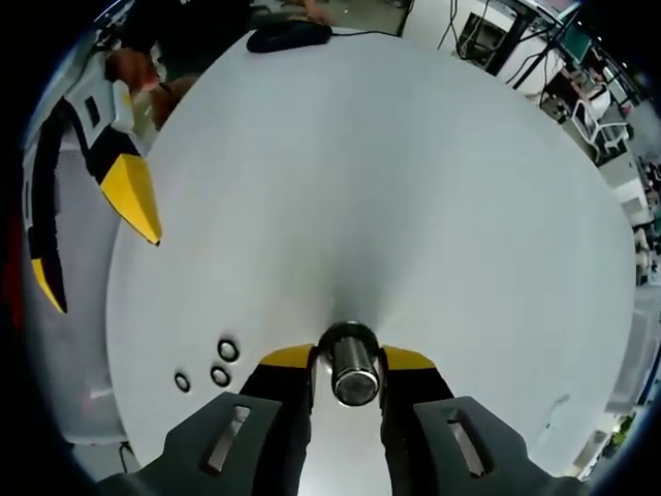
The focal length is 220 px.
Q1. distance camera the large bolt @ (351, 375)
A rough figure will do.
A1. 7cm.

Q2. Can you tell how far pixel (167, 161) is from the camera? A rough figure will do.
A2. 16cm.

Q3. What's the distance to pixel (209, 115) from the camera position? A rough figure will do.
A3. 16cm.

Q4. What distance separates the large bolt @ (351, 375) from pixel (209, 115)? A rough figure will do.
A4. 25cm.

